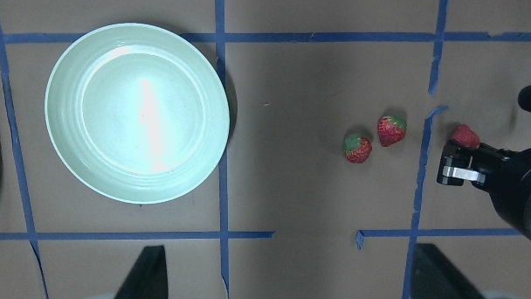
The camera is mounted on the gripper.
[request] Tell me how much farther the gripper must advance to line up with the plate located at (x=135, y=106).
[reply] 0.307 meters
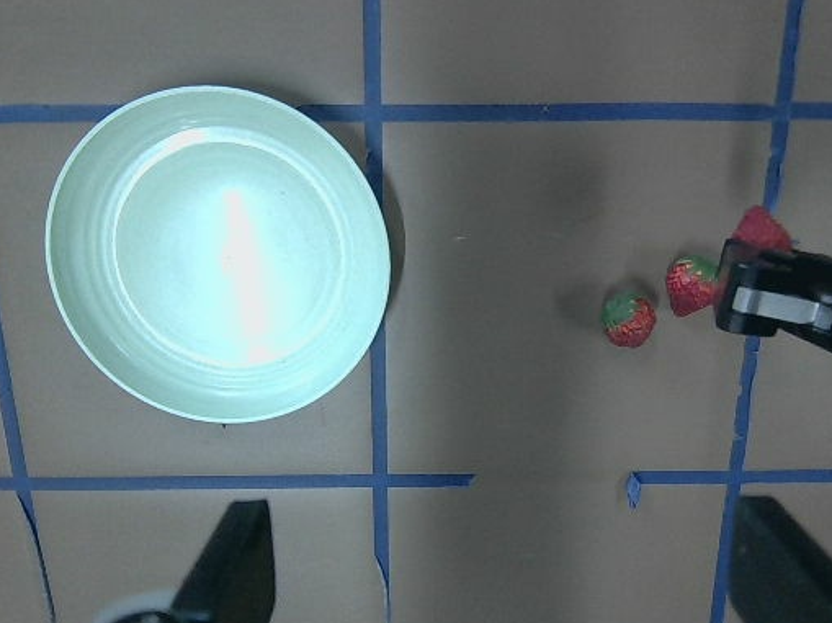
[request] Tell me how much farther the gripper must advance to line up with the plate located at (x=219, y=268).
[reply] 0.309 meters
